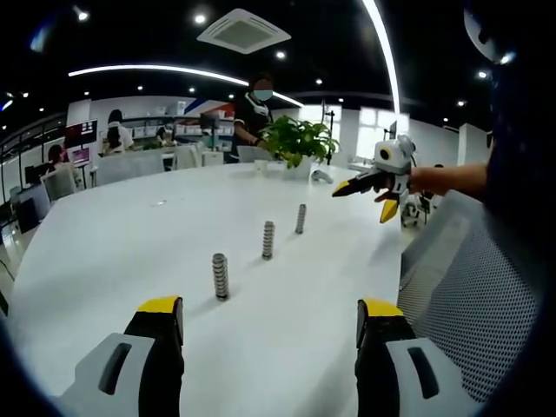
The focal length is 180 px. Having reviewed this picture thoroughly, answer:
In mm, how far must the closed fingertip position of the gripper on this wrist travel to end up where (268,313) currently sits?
80

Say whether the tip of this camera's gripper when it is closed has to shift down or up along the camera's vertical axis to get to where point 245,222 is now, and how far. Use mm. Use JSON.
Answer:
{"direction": "up", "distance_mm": 42}

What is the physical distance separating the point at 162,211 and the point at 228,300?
1.096ft

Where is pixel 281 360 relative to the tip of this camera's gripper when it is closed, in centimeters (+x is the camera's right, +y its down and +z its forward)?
(0.1, 7.1, 1.0)

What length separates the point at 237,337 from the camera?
146 millimetres

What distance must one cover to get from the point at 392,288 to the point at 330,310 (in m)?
0.116

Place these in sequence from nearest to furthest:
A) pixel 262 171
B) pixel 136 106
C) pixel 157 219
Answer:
pixel 157 219 → pixel 262 171 → pixel 136 106

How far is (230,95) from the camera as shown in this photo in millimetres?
4076

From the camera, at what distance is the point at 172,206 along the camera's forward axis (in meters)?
0.441

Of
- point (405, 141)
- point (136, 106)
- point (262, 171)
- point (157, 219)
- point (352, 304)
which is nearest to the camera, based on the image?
point (352, 304)

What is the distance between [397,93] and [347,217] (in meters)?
4.502

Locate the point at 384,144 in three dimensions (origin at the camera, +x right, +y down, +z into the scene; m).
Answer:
(0.219, -0.142, 0.303)

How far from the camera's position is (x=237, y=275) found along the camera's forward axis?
23.2cm

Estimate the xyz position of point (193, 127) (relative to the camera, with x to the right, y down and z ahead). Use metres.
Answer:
(-2.029, -2.173, 3.838)

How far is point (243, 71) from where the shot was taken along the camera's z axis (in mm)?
3240

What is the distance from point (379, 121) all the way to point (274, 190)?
15.411ft

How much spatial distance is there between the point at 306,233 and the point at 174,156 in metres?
2.656

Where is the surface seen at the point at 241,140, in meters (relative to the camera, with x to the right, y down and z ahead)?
(-0.287, -0.624, 1.422)

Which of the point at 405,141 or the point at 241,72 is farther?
the point at 241,72

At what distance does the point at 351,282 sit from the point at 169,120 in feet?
15.732

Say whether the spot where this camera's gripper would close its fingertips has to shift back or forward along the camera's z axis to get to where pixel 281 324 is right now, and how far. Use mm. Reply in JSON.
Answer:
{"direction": "forward", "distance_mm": 51}

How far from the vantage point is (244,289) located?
210 millimetres

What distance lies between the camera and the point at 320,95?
4.077 meters

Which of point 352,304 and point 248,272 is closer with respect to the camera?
point 352,304

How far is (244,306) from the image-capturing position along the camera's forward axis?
7.29 inches

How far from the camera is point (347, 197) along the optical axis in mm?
674

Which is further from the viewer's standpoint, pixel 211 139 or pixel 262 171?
pixel 211 139
